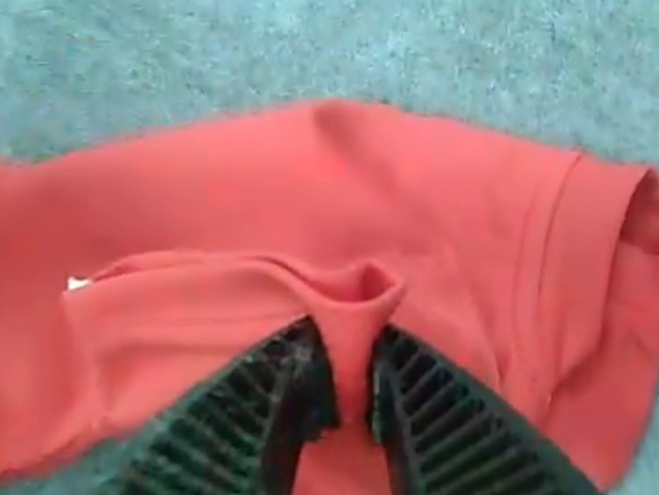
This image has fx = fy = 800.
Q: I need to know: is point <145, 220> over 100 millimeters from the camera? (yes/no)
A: yes
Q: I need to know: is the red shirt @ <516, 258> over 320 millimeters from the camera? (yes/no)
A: no
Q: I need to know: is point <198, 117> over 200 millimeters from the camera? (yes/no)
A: yes
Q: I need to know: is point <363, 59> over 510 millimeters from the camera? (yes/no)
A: no
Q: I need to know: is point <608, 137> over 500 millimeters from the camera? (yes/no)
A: no
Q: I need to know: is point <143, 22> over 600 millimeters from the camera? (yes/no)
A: no
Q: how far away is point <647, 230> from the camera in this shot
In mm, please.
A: 236 millimeters
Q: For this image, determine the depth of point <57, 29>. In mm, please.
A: 271 millimeters
